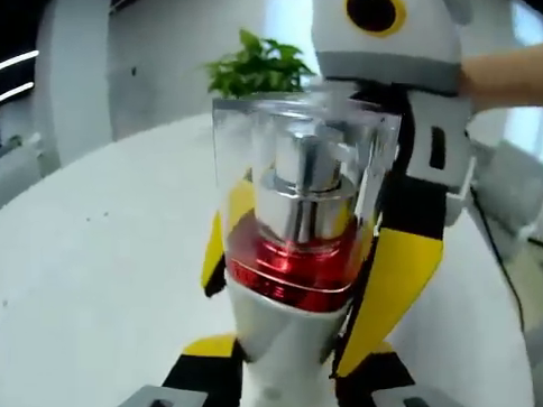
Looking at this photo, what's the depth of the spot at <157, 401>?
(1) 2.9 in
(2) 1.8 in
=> 2
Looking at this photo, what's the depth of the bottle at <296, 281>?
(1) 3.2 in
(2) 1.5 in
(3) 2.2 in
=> 3
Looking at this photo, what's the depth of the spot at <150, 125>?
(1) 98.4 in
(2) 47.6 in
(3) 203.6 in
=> 1
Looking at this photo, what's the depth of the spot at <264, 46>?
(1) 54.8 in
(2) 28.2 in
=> 2
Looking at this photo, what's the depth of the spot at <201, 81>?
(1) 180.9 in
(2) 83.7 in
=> 2
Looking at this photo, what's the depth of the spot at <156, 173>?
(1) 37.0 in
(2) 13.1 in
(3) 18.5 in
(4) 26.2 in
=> 3
